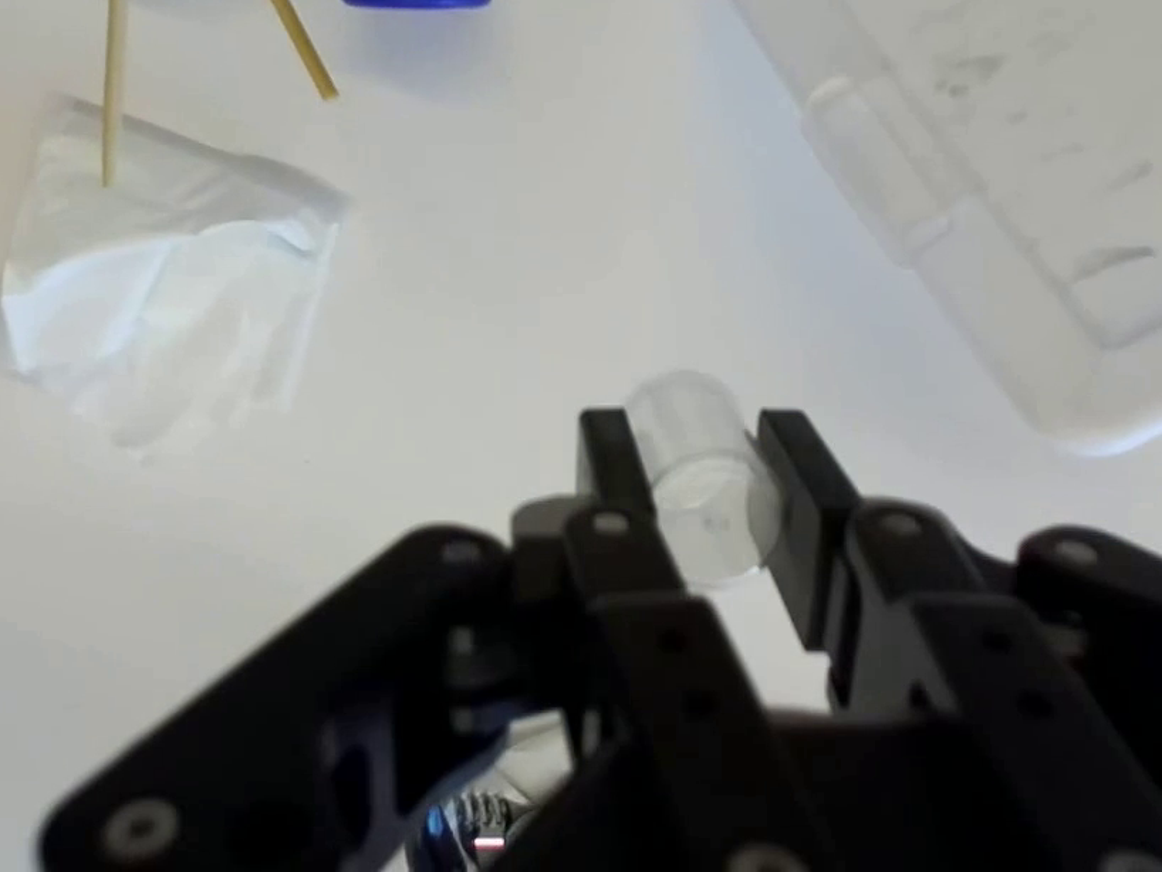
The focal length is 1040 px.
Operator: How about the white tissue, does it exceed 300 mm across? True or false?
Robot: False.
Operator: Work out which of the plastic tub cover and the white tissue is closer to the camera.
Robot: plastic tub cover
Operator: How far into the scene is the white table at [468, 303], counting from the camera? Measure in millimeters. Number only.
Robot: 405
